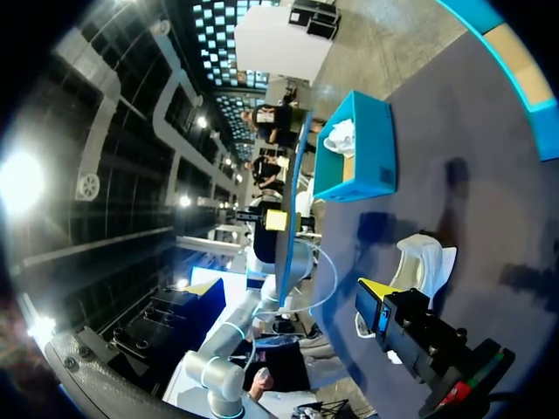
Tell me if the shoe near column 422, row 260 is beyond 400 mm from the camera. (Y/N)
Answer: N
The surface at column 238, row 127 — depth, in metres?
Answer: 6.933 m
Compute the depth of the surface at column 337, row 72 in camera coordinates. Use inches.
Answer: 117.1 in
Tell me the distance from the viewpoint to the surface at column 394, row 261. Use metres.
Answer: 0.420 m
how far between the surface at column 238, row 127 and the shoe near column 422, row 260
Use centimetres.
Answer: 807.7 cm
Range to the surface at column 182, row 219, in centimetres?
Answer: 579.9 cm
